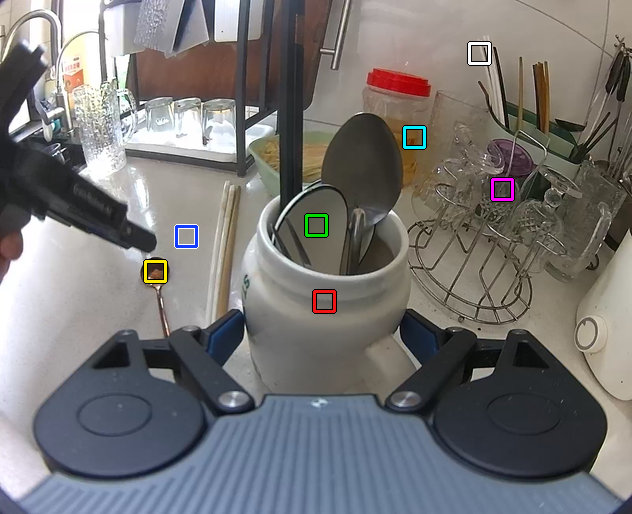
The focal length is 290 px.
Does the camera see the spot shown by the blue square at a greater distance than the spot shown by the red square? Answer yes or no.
yes

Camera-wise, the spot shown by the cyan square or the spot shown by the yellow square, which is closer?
the spot shown by the yellow square

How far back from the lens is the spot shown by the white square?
33.1cm

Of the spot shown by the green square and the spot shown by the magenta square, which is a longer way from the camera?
the spot shown by the magenta square

